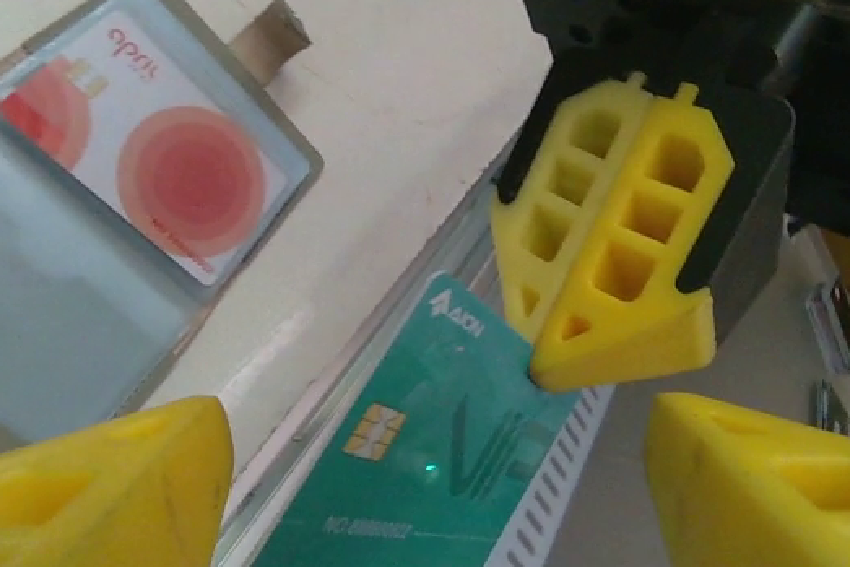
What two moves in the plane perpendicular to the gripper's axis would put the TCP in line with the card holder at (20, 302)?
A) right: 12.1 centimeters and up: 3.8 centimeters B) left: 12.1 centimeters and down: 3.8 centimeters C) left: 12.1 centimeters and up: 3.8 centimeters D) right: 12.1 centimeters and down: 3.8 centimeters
B) left: 12.1 centimeters and down: 3.8 centimeters
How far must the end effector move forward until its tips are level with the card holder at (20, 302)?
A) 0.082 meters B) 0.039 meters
A) 0.082 meters
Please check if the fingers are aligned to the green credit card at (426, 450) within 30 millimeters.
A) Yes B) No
A) Yes
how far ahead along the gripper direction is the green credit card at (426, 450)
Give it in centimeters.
1.0 centimeters
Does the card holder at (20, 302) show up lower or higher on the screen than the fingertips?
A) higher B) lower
A) higher
